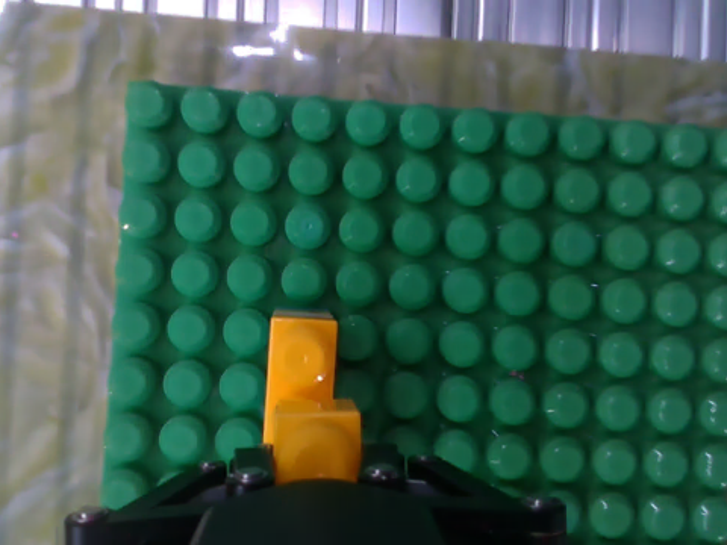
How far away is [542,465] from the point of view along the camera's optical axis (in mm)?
411

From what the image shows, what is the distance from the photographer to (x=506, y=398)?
407mm

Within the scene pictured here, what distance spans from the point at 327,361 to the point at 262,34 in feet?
0.838

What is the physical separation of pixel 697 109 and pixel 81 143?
42.2cm

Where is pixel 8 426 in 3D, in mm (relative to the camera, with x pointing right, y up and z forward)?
(-227, -98, 430)

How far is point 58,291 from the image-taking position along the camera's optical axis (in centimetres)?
43.4

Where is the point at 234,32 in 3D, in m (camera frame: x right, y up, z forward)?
(-0.086, 0.160, 0.451)

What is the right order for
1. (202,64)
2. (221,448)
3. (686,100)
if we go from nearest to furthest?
(221,448) → (202,64) → (686,100)

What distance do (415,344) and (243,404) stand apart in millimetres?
105

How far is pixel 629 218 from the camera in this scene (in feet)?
1.404

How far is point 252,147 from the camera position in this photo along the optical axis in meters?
0.390

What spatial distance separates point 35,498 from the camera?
0.431m

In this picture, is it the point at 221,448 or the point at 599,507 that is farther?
the point at 599,507

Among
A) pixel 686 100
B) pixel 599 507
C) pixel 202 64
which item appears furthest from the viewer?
pixel 686 100

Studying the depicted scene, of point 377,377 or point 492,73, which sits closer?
point 377,377

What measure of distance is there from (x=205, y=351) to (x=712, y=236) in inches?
12.47

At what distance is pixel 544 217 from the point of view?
41.9cm

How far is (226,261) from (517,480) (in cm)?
21.5

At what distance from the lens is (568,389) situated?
16.26 inches

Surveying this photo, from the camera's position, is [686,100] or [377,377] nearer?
[377,377]

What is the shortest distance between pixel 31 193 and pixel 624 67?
410 mm

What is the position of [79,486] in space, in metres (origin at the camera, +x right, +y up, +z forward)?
(-0.183, -0.138, 0.435)

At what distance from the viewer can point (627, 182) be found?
0.421 meters
